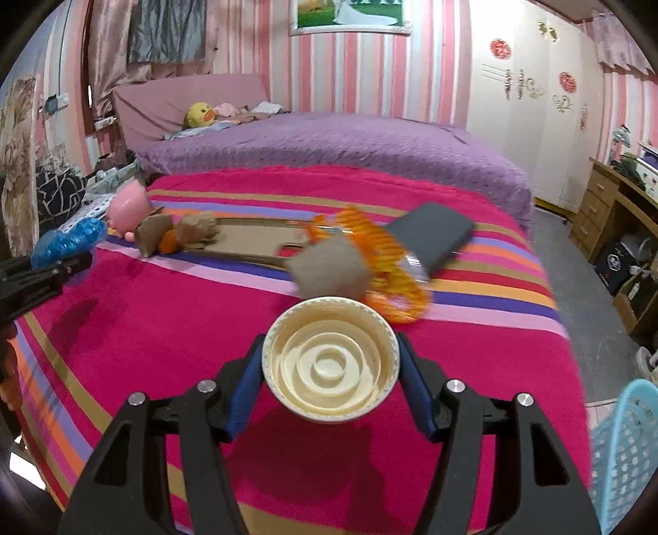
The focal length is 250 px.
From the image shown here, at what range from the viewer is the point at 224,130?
1.425 metres

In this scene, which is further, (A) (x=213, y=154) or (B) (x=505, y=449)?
(A) (x=213, y=154)

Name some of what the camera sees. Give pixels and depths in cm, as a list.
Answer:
- cream lid [331,366]: 11.0 cm

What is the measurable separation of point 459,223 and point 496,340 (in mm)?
162

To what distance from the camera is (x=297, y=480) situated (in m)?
0.102

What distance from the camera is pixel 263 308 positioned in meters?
0.203

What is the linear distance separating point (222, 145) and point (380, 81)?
6.857ft

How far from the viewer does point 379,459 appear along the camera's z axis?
111mm

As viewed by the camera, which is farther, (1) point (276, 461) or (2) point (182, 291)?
(2) point (182, 291)

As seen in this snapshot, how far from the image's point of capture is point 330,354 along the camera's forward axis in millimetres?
114

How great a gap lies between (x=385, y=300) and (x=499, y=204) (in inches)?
34.87

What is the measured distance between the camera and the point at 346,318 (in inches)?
4.77

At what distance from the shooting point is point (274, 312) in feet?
0.653

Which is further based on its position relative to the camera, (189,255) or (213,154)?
(213,154)

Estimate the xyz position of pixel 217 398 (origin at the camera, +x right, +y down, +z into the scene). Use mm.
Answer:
(-36, 41, 68)

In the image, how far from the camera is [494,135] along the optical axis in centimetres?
163.2

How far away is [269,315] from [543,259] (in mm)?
1651

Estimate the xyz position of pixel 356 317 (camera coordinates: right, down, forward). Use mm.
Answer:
(13, 23, 119)
